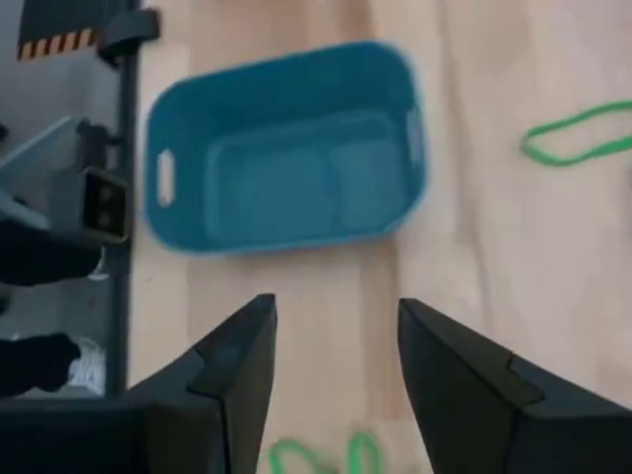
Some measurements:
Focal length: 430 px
Measured point to point, the surface at 385,435 and the blue basket seen at 287,145 are 7.4 inches apart.
The camera sees the blue basket seen at 287,145 at a depth of 11.3 inches.
As for the surface at 470,38 and the surface at 385,435, the farther away is the surface at 470,38.
Measured from the camera, the closer of the surface at 306,183 and the surface at 202,385 is the surface at 202,385.
The nearer to the camera, of the surface at 12,54 and the surface at 549,349, is the surface at 549,349.
